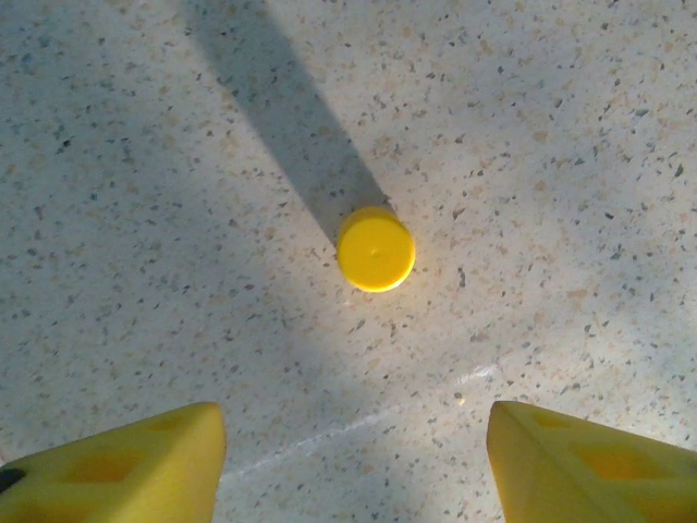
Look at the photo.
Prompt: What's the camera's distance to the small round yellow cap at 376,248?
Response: 5.2 in

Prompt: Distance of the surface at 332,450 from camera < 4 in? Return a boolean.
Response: false

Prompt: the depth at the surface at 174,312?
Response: 6.4 in

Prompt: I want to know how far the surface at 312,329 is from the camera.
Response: 6.5 in

